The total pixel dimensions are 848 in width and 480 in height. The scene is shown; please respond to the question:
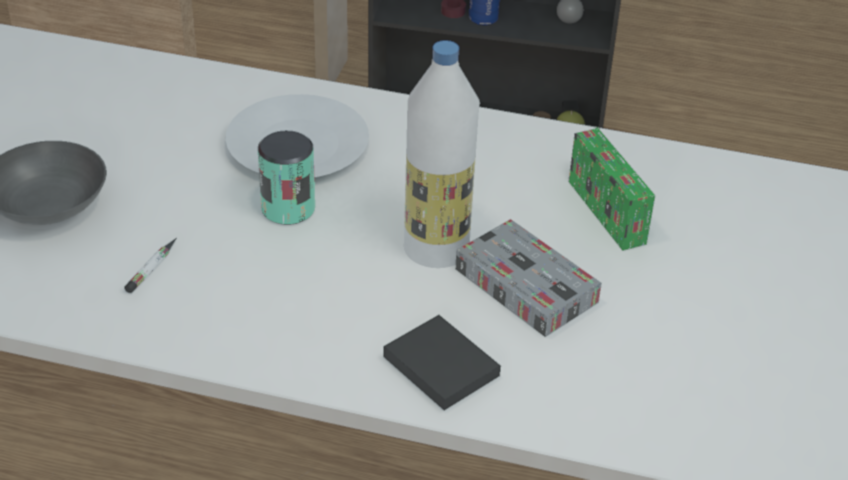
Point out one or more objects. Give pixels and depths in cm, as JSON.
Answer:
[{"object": "bowl", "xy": [49, 181], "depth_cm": 188.2}]

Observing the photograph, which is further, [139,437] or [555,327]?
[139,437]

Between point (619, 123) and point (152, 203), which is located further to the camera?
point (619, 123)

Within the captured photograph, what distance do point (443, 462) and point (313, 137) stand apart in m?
0.698

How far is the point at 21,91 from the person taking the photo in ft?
6.737

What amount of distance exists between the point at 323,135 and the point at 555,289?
475mm

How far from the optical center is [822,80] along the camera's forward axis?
10.943ft

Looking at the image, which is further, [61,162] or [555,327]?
[61,162]

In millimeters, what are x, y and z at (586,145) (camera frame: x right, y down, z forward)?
(221, -129, 1845)

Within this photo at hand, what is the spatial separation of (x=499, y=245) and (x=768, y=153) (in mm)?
1521

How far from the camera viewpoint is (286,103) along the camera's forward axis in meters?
2.025

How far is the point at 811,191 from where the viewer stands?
6.312 ft

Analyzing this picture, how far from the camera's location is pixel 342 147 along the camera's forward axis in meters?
1.958

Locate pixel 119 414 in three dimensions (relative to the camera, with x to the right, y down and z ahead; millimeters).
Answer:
(-548, 314, 2439)

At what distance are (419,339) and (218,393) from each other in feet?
0.819

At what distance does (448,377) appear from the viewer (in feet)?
5.245

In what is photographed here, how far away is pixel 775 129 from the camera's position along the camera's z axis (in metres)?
3.172

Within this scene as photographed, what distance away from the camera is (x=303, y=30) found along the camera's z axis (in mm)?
3440
